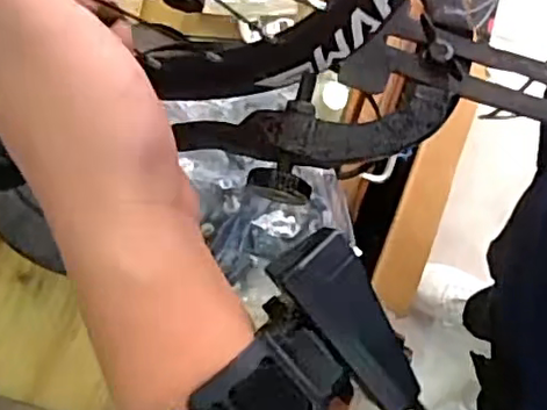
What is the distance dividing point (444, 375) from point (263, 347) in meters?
1.177

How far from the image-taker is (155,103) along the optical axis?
222 mm

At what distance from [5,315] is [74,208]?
1.749ft

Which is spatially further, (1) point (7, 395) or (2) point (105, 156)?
(1) point (7, 395)

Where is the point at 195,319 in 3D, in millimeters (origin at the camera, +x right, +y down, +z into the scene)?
(-23, 35, 219)

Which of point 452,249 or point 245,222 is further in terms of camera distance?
point 452,249

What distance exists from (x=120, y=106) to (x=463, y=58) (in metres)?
0.166

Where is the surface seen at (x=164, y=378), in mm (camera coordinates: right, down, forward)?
(-31, 51, 209)

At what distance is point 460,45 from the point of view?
0.309 meters

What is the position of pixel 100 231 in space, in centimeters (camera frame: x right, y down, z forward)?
(-4.9, 0.8, 21.3)

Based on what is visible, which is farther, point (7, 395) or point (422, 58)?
point (7, 395)

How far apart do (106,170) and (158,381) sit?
0.063 metres

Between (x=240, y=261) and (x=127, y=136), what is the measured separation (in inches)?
16.67

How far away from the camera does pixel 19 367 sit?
0.688 meters

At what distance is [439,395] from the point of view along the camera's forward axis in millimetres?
1295

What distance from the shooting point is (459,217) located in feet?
4.506

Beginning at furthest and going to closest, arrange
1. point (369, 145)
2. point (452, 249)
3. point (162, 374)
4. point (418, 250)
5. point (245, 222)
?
point (452, 249) → point (418, 250) → point (245, 222) → point (369, 145) → point (162, 374)

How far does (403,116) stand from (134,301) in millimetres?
151

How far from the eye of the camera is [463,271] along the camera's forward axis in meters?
1.375

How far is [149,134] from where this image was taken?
22.0 cm

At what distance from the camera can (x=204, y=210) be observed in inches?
24.66

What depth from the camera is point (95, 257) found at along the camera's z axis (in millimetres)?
213

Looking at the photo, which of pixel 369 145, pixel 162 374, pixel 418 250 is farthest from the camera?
pixel 418 250
